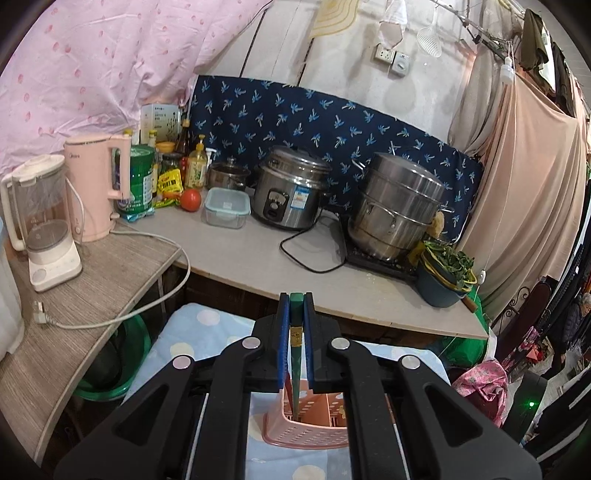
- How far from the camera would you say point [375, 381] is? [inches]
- Around 2.1 in.
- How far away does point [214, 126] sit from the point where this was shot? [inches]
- Around 36.2 in.
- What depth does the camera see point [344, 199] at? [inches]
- Around 41.3 in.
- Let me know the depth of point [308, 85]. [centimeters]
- Around 87.9 cm.
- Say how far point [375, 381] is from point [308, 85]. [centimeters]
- Around 112.0 cm.
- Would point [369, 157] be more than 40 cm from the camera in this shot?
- Yes.
